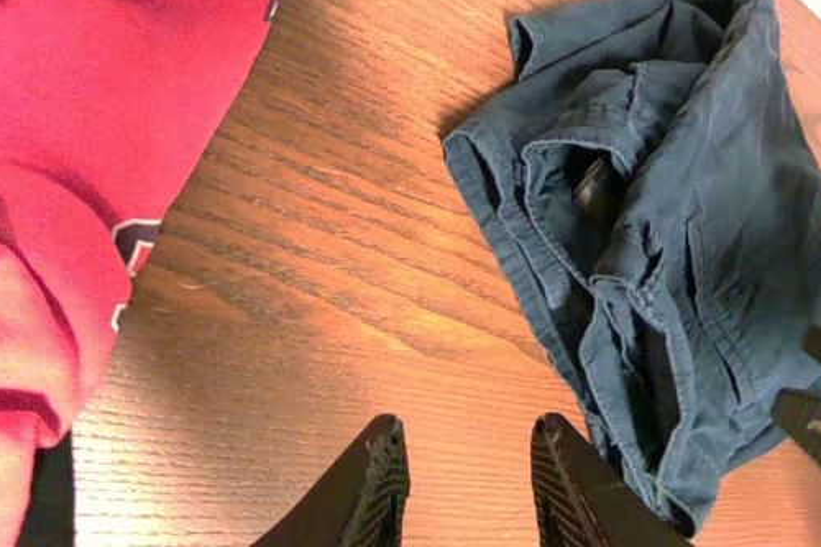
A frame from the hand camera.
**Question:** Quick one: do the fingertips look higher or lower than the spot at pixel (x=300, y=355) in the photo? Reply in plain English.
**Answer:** The fingertips are lower in the photo.

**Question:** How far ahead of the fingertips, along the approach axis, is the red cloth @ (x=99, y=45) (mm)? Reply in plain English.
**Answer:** Measured along the approach axis, the fingertips are short of the red cloth @ (x=99, y=45) by 110 mm.

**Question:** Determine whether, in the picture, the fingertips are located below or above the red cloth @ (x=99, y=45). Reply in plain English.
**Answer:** In the picture, the fingertips are below the red cloth @ (x=99, y=45).

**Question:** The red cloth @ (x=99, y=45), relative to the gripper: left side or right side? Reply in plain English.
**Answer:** Horizontally, the red cloth @ (x=99, y=45) is offset from the gripper to the left.

